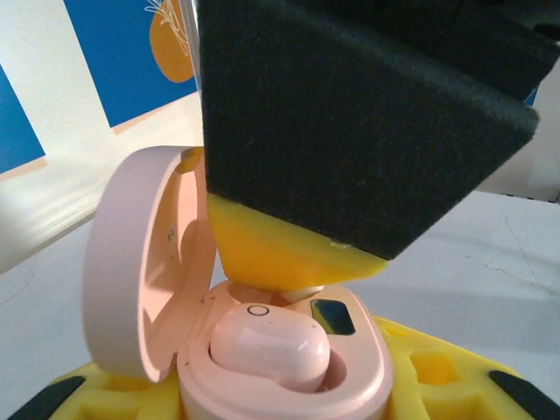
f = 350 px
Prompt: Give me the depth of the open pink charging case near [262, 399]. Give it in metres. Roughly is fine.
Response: 0.05

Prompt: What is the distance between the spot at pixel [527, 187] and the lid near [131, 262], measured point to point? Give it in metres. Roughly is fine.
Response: 0.73

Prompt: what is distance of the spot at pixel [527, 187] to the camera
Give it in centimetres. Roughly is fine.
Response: 61

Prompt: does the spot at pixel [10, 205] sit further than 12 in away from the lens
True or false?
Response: True

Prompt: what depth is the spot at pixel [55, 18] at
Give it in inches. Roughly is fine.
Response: 20

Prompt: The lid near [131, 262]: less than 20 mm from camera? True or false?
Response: False

